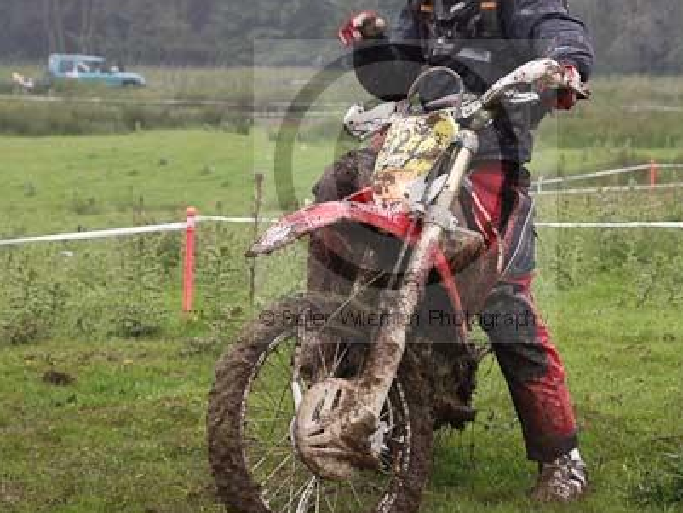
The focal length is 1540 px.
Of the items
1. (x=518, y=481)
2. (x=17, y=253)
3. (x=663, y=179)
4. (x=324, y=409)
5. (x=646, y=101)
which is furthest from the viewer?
(x=646, y=101)

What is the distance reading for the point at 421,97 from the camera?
272 inches

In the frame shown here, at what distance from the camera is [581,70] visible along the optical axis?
661cm

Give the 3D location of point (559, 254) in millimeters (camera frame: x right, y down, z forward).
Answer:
(2159, -16, 15139)

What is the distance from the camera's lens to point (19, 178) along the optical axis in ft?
96.9

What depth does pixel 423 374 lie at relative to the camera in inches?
259

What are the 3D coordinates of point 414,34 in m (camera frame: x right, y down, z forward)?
(0.35, -1.07, 7.36)

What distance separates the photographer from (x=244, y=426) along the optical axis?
19.9 ft

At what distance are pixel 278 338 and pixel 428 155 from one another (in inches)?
39.7

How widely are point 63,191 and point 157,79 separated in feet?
138

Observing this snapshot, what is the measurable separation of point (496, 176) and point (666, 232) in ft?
30.9

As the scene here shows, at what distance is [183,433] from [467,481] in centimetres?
178

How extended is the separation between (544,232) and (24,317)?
5.53 m

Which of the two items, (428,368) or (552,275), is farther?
(552,275)

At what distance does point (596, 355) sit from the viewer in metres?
10.7

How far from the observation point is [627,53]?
72897mm

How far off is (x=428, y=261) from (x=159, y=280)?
919 cm

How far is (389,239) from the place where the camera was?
21.4ft

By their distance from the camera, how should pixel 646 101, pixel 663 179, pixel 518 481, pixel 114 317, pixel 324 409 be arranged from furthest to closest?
pixel 646 101 → pixel 663 179 → pixel 114 317 → pixel 518 481 → pixel 324 409

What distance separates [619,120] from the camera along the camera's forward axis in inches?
1373

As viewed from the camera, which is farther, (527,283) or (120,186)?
(120,186)

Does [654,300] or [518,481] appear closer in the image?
[518,481]

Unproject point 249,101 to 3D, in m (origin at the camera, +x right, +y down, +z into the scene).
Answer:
(-2.57, -4.33, 42.87)
